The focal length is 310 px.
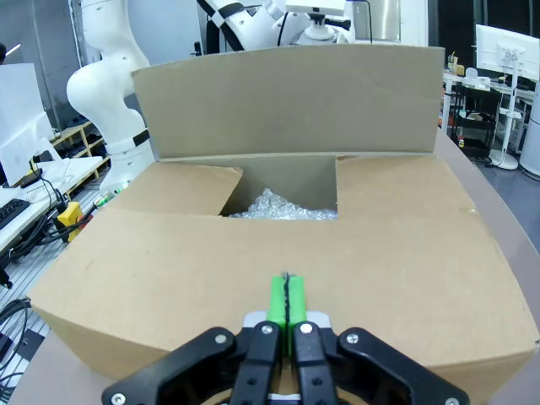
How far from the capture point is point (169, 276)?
0.624ft

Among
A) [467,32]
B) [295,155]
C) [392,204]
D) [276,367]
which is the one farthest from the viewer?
[467,32]

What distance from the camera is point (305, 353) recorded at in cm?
9.4

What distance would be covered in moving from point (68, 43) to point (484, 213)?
3883 millimetres

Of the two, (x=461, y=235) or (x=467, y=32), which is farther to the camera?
(x=467, y=32)

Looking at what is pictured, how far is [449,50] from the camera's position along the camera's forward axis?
3.055 meters

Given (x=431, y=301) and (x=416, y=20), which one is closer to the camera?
(x=431, y=301)

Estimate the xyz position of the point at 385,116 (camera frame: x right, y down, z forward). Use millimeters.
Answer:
(124, -101, 298)

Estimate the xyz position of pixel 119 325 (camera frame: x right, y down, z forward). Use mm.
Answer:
(-91, 70, 156)

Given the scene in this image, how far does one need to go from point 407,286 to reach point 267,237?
10.2 cm

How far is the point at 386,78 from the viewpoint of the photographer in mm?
274

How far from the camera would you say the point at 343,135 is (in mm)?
322

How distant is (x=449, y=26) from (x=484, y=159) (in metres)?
1.988

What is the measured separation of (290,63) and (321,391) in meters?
0.292

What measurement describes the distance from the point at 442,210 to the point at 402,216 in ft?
0.124

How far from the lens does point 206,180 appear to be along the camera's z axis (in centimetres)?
32.0

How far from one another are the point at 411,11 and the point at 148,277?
427.4cm

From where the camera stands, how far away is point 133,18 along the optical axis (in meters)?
3.155

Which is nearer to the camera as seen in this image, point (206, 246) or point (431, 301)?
point (431, 301)

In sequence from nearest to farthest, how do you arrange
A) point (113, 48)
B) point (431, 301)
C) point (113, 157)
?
point (431, 301)
point (113, 48)
point (113, 157)

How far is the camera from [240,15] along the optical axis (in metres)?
0.460

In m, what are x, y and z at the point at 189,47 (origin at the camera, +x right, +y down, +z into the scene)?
(-1.046, -2.095, 3.401)

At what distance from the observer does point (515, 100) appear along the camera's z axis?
2199 mm
